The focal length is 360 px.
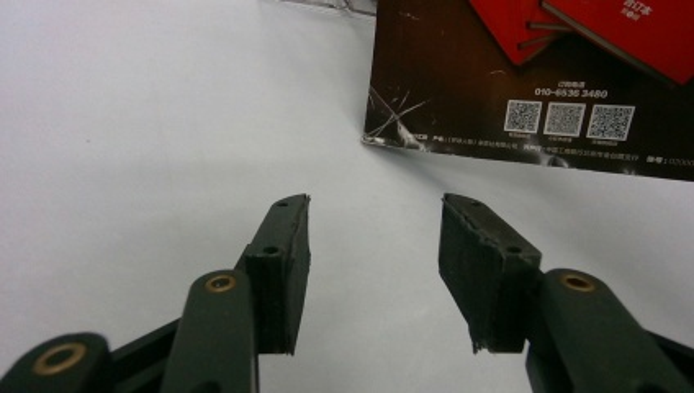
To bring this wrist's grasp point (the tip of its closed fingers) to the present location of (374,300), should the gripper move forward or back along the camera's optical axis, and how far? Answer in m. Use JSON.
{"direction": "forward", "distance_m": 0.040}

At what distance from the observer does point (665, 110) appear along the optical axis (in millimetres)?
161

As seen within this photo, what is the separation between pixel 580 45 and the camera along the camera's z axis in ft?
0.551

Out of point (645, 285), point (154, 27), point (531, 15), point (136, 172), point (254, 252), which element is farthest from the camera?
point (645, 285)

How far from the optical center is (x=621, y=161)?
0.170 m

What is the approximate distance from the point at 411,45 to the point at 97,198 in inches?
6.59

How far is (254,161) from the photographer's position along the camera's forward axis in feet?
0.573

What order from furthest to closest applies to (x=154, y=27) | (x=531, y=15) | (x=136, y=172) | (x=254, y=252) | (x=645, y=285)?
(x=645, y=285), (x=154, y=27), (x=531, y=15), (x=136, y=172), (x=254, y=252)

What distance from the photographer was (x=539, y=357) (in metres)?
0.063

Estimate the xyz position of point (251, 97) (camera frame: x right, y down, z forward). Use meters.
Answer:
(-0.054, -0.056, 0.201)

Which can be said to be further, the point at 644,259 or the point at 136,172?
the point at 644,259

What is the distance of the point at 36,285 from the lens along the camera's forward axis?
11.2 cm

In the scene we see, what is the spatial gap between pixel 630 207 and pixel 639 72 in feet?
0.605

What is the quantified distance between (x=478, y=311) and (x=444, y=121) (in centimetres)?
13.9

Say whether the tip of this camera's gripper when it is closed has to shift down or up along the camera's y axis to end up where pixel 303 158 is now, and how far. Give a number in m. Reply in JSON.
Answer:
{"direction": "up", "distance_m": 0.028}

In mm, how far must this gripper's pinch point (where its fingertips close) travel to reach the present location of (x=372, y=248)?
59

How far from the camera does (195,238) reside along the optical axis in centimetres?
14.1

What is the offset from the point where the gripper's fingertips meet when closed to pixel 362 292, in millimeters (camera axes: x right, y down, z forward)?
(-3, 34, 41)

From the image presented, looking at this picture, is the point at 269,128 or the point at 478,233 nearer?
the point at 478,233

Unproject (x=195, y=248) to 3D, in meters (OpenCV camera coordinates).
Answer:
(-0.059, 0.020, 0.138)

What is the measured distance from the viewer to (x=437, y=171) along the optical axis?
0.225 m

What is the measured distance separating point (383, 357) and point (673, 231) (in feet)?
1.014

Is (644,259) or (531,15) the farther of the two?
(644,259)

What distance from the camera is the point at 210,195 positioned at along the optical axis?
0.506 feet

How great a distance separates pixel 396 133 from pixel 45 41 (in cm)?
18.2

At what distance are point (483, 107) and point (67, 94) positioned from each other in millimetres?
200

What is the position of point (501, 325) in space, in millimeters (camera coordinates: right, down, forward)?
(31, 26, 71)
